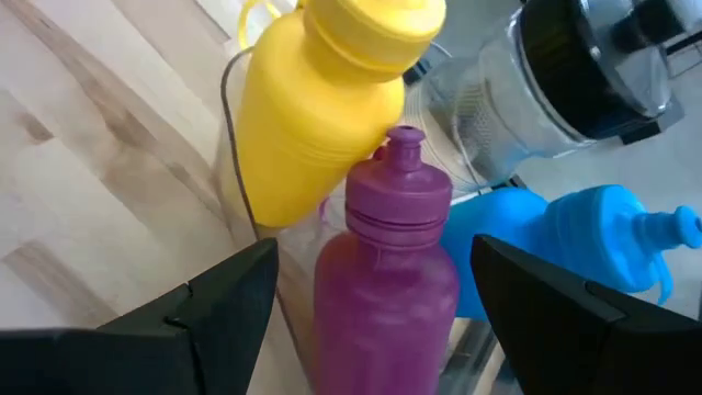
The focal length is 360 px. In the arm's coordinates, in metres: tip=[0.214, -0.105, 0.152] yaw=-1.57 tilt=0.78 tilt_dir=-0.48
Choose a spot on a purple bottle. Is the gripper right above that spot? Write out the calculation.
Purple bottle: pixel (386, 279)
Where the gripper would land: (313, 274)
Error right in the picture ≈ 0.024 m
Error up in the picture ≈ -0.004 m
Picture right, in the arm's axes = (cos(yaw), sin(yaw)) = (cos(-1.57), sin(-1.57)) = (0.001, -1.000)
Picture up, in the arm's axes = (-sin(yaw), cos(yaw)) = (1.000, 0.001)
Move = error right × picture right + error up × picture up = 0.024 × (0.001, -1.000) + (-0.004) × (1.000, 0.001) = (-0.004, -0.024) m
Goal = tip + move = (0.214, -0.105) + (-0.004, -0.024) = (0.210, -0.129) m
Distance to move = √((-0.004)² + (-0.024)²) = 0.024 m
Lined up (within 0.02 m)? 0.024 ≥ 0.02, so no
